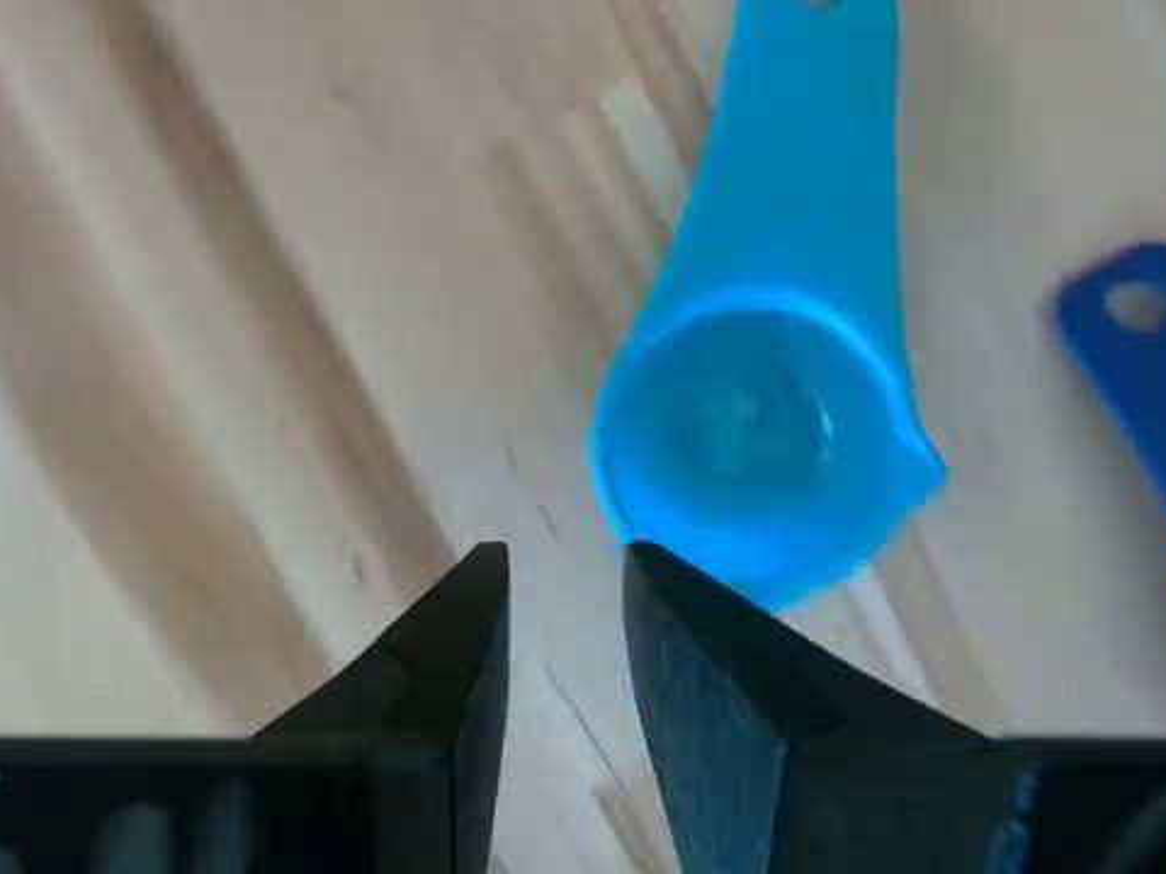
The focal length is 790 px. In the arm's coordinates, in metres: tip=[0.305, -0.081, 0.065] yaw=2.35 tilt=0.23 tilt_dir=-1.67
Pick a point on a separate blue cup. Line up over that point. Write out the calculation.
Separate blue cup: pixel (771, 469)
Spot straight below the gripper: (597, 466)
Gap right in the picture ~ 0.037 m
Gap up in the picture ~ 0.002 m
Picture right, in the arm's axes = (cos(yaw), sin(yaw)) = (cos(2.35), sin(2.35)) = (-0.703, 0.711)
Picture up, in the arm's axes = (-sin(yaw), cos(yaw)) = (-0.711, -0.703)
Move = gap right * picture right + gap up * picture up = 0.037 * (-0.703, 0.711) + 0.002 * (-0.711, -0.703) = (-0.027, 0.025) m
Goal = tip + move = (0.305, -0.081) + (-0.027, 0.025) = (0.278, -0.056) m
Distance to move = sqrt((-0.027)**2 + 0.025**2) = 0.037 m
Lined up already (within 0.02 m)? 0.037 >= 0.02, so no
